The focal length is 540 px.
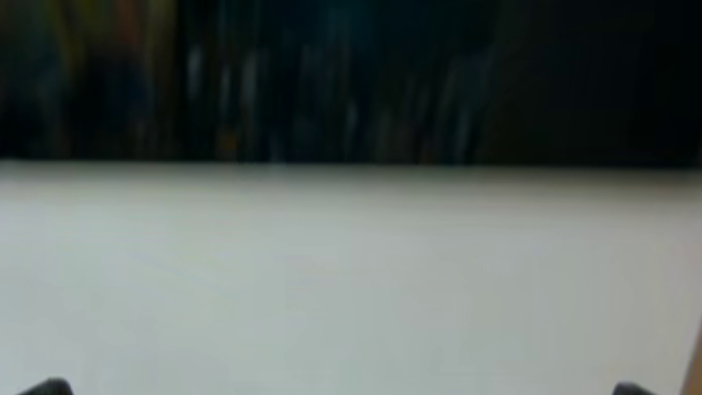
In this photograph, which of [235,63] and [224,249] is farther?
[224,249]

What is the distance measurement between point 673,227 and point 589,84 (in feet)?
0.762

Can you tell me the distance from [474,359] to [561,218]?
21.2 cm

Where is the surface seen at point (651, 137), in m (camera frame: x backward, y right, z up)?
(-0.627, 0.346, 0.068)

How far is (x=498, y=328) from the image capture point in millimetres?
686

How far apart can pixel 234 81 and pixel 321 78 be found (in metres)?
0.091

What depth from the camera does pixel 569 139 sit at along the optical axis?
61.9cm

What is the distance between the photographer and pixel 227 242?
2.036 feet

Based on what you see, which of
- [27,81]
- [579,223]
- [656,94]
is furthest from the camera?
[579,223]

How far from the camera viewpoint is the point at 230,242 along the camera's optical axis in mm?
621

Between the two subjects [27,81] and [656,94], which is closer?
[27,81]

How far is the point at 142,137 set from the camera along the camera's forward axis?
570 millimetres

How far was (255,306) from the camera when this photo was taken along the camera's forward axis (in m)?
0.641

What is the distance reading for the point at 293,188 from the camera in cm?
61.6

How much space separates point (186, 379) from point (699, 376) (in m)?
0.664

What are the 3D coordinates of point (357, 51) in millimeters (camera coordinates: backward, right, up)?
(-567, 6, 151)

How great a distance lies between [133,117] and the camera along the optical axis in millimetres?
564

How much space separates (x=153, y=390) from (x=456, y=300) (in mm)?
399

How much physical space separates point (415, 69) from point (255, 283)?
306 mm

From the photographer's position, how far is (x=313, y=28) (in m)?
0.555

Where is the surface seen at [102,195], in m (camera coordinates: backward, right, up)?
(-0.593, -0.280, 0.003)

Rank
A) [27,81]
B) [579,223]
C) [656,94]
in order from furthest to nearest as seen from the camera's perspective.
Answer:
[579,223] → [656,94] → [27,81]

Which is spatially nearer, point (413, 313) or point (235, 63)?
point (235, 63)
